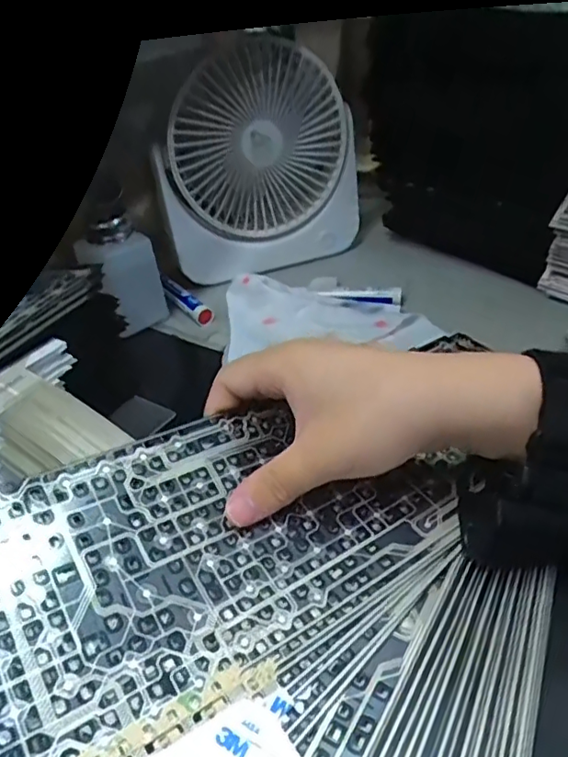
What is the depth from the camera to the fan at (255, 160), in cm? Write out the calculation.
Edge pixels: (255, 35), (255, 273)
True size parallel to the image plane ≈ 21.7 cm
Size in pixels = 273 - 35 = 238 px
Focal length ≈ 580 px
Depth = focal length * true size / size in pixels = 580 * 21.7 / 238 = 52.9 cm
